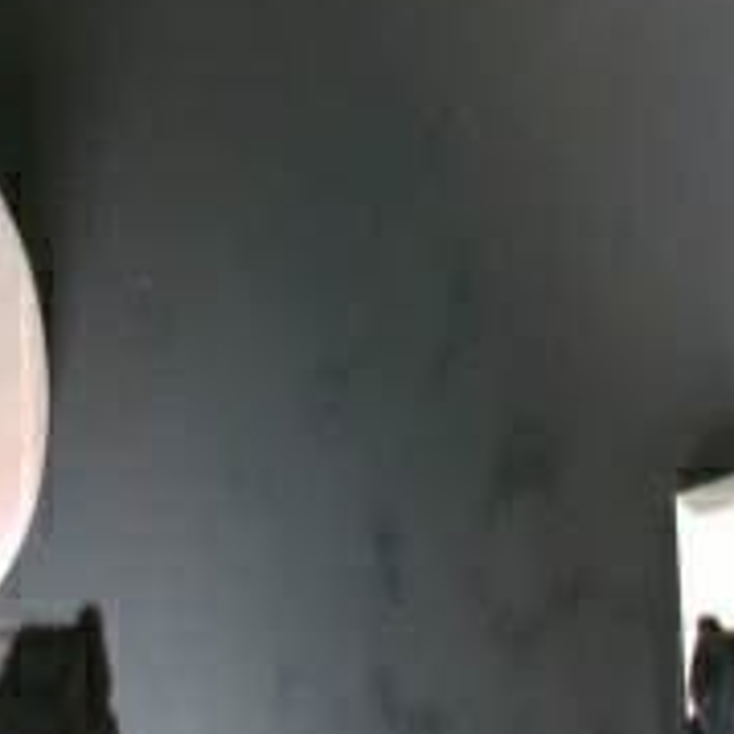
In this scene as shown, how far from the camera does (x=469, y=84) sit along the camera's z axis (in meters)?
0.175

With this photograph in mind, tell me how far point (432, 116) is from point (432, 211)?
0.57 inches

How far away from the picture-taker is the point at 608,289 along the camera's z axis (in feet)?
0.604

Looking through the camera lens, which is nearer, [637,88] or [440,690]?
[637,88]

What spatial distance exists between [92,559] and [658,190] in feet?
0.565

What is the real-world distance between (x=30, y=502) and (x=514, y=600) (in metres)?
0.141

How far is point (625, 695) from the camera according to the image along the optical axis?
7.92 inches

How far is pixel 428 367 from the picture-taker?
0.186m

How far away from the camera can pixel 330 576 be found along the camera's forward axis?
0.635 ft

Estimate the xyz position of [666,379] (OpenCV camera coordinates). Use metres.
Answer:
(0.086, 0.002, 0.188)

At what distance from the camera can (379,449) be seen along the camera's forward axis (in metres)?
0.188

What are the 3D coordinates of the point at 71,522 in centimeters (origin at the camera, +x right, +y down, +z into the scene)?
(-8.6, 2.6, 18.9)

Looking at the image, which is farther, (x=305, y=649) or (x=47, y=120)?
(x=305, y=649)

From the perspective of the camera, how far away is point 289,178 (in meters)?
0.177

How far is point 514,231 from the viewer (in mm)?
181

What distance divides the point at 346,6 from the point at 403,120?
23 mm

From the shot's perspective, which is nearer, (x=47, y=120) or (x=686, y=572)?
(x=47, y=120)

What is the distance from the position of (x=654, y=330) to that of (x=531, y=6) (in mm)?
63

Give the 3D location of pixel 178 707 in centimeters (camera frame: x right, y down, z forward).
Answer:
(-5.7, 5.8, 19.8)

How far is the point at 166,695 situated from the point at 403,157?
11.5cm

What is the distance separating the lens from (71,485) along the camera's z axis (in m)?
0.187
